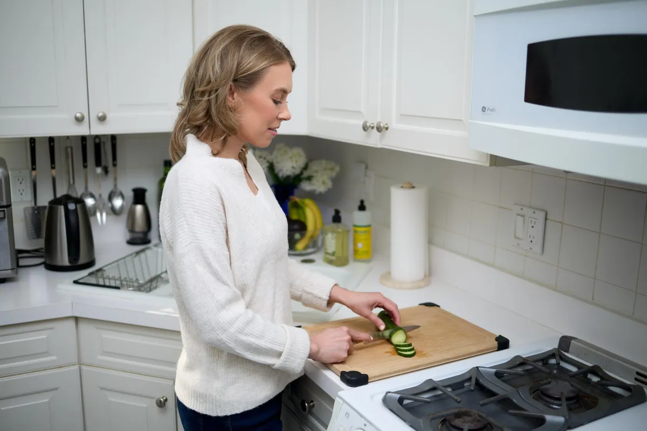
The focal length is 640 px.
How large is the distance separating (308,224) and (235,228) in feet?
3.56

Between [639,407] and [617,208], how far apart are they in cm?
46

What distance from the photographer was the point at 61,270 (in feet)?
6.93

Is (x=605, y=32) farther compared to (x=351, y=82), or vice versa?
(x=351, y=82)

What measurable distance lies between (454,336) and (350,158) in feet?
3.71

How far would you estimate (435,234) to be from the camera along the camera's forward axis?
2082 millimetres

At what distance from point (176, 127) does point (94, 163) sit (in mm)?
1217

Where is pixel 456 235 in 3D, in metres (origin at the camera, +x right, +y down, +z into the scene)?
(0.42, 0.06, 1.98)

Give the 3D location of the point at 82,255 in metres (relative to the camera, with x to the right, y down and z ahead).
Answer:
(-0.81, 0.13, 2.13)

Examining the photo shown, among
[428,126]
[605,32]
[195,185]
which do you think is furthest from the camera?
[428,126]

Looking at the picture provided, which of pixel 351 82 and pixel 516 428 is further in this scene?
pixel 351 82

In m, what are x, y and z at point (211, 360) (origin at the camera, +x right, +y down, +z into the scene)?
(-0.23, 0.30, 1.32)

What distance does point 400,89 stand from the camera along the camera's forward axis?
1.68 metres

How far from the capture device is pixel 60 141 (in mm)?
2342

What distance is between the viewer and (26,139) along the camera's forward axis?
2277 millimetres

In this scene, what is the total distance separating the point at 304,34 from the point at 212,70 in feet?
3.07

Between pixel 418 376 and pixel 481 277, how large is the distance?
0.61 meters

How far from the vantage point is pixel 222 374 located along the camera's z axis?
1.32 meters

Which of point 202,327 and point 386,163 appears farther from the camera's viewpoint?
point 386,163

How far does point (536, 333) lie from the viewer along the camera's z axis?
1598 millimetres

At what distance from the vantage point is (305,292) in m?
1.56

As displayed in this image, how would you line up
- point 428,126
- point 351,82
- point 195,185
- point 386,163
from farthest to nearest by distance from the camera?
point 386,163, point 351,82, point 428,126, point 195,185

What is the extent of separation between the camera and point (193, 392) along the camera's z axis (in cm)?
134
